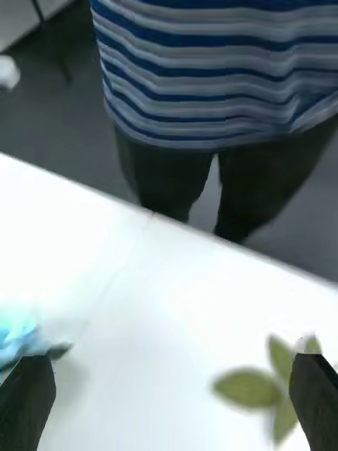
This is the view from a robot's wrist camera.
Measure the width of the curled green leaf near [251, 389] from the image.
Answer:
40 mm
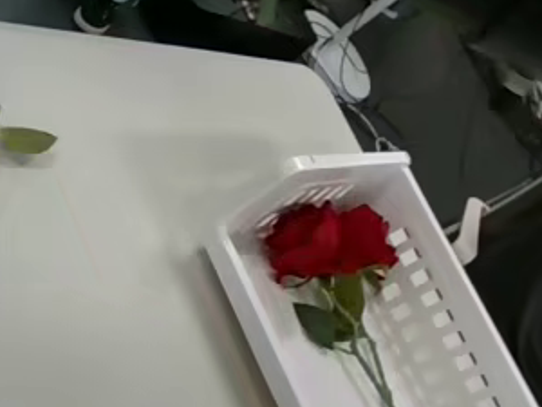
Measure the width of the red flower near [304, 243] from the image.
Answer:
69 mm
